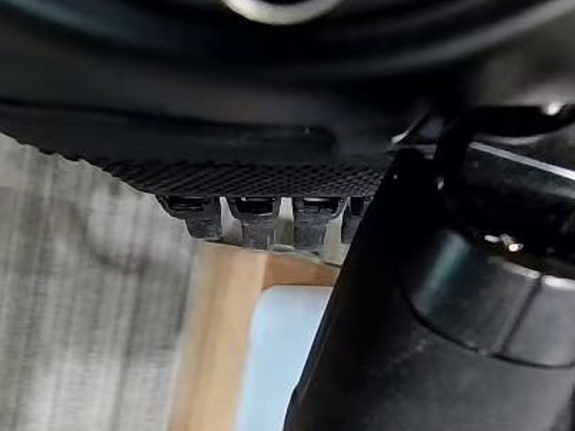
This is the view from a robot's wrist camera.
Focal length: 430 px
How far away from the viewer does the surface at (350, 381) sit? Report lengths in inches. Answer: 3 in
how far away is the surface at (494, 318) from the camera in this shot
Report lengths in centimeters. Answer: 7 cm
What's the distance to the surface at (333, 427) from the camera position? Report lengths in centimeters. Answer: 9 cm
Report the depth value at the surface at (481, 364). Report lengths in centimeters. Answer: 7 cm
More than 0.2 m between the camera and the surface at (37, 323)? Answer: yes
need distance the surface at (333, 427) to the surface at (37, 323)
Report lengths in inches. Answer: 24 in
